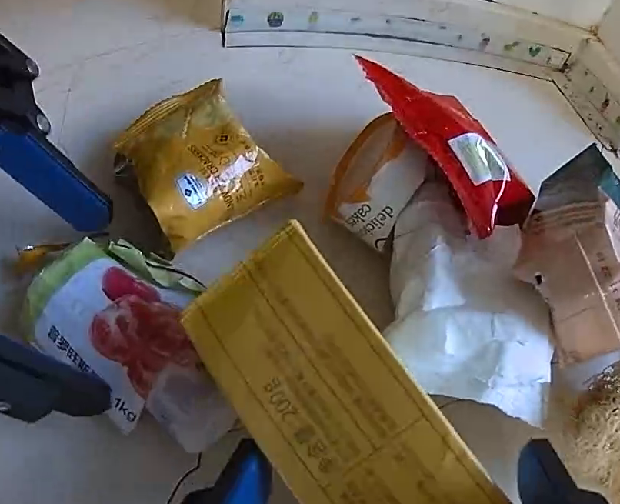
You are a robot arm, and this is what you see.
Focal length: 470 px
**Would you say the long yellow box at (x=345, y=409) lies more than 2 inches from where the camera is?**
yes

**Of the tomato bag at (x=115, y=325) and the spot at pixel (x=66, y=15), which is a longer way from the camera?**
spot at pixel (x=66, y=15)

**what depth is the spot at pixel (x=108, y=394) at
Use inches. Just the number.**
5.0

**How far does the camera sit from the spot at pixel (x=55, y=264)? Use inches. Just the number.**
5.9

**Tell me the distance between the spot at pixel (x=468, y=355) and the long yellow box at (x=345, y=409). Use inches. Just the number.**
2.2

**Let me know the depth of the spot at pixel (x=105, y=4). Use inches. Just the number.**
12.0

